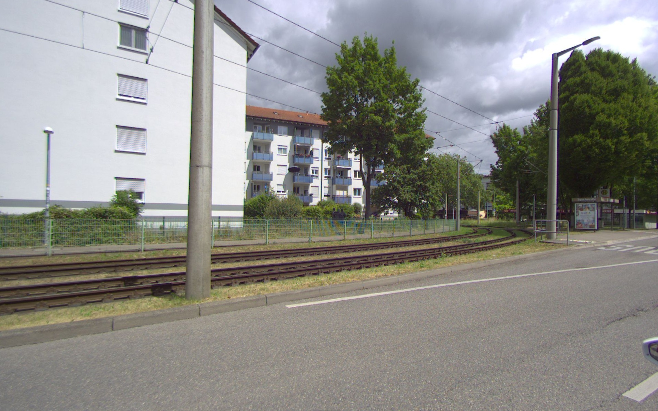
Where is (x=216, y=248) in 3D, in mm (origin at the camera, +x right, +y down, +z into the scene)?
(-4487, 1527, 13163)

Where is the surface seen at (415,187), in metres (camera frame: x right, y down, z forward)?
(8.51, -2.00, 34.14)

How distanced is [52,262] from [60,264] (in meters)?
0.18

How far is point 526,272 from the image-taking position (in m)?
8.22

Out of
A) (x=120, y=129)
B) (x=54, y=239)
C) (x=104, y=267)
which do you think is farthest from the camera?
(x=120, y=129)

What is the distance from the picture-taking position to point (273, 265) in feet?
30.9

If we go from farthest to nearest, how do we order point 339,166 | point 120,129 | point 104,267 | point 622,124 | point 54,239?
point 339,166
point 622,124
point 120,129
point 54,239
point 104,267

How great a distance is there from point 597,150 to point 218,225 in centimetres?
2678

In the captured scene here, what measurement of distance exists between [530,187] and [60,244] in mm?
52745

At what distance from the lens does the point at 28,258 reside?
32.4 ft

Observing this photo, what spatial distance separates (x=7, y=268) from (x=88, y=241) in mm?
2520

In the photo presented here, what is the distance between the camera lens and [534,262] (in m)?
9.51

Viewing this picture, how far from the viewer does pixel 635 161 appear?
30205 millimetres

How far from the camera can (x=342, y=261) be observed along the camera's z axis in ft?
29.9

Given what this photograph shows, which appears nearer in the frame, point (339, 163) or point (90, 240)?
point (90, 240)

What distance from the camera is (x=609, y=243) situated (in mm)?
15755

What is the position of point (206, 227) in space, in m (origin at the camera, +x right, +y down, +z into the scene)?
(-2.01, 0.30, 5.42)

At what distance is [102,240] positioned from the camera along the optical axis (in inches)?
522

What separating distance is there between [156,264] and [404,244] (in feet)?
34.9

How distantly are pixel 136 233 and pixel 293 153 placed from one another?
115 feet

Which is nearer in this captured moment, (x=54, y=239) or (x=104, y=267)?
(x=104, y=267)

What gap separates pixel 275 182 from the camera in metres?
48.2

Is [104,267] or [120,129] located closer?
[104,267]
